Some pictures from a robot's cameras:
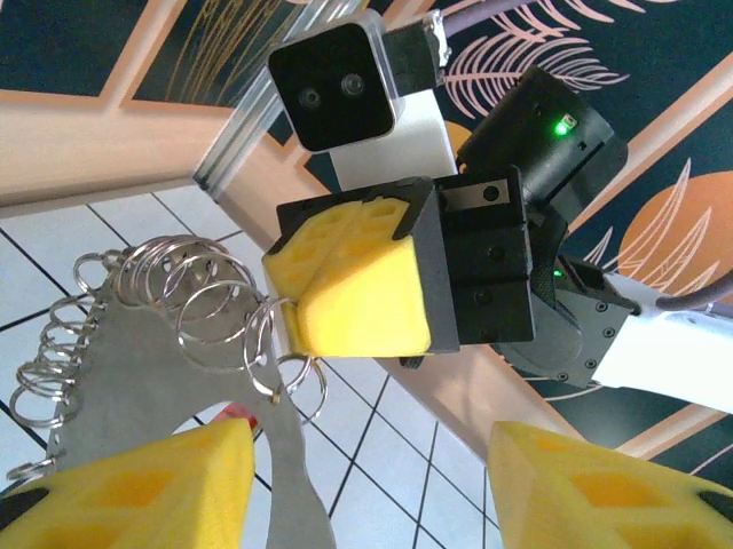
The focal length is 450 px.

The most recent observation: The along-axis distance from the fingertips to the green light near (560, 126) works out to 16.2 cm.
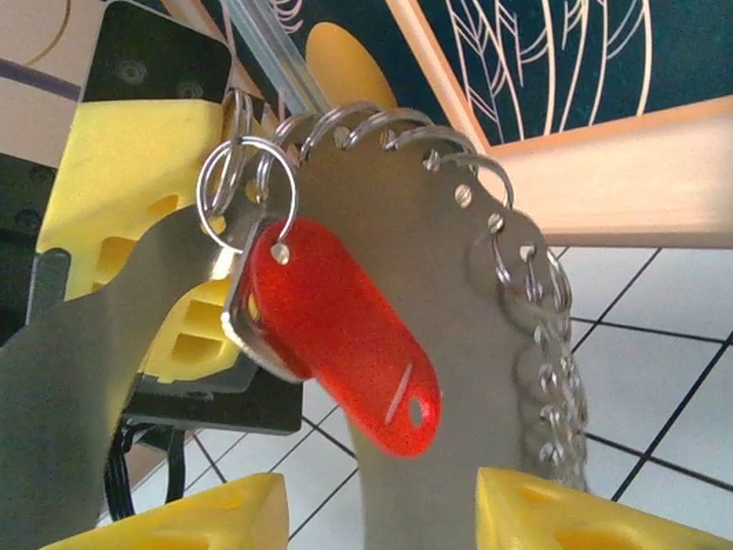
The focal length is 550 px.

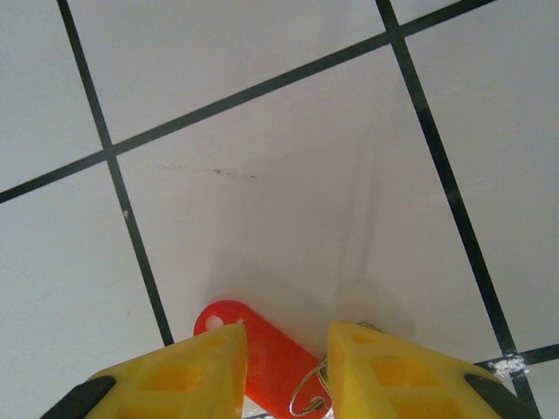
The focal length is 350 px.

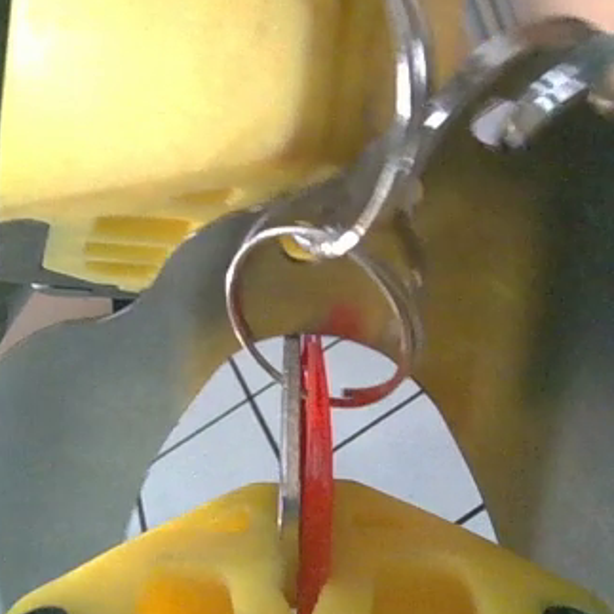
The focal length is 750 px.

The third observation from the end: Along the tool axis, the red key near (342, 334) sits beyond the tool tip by 0.6 cm.
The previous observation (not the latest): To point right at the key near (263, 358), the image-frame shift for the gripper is down.
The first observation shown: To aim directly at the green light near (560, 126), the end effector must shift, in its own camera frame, up.
